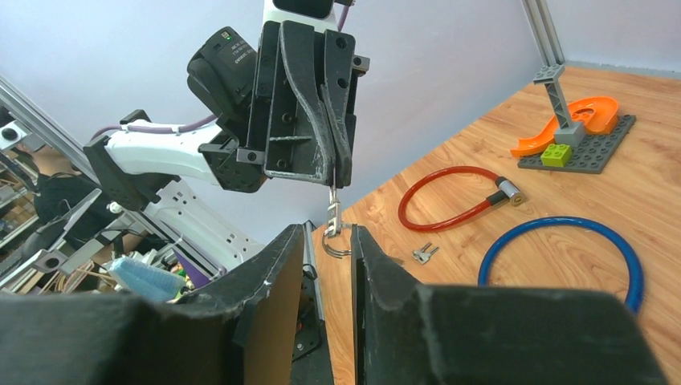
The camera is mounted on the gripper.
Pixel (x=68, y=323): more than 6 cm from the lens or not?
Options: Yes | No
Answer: No
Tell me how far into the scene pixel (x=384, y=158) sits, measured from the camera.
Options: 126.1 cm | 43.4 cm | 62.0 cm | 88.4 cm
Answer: 88.4 cm
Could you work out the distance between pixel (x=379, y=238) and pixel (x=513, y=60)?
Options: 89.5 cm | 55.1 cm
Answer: 55.1 cm
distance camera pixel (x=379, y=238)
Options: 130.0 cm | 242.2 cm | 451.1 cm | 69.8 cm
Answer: 69.8 cm
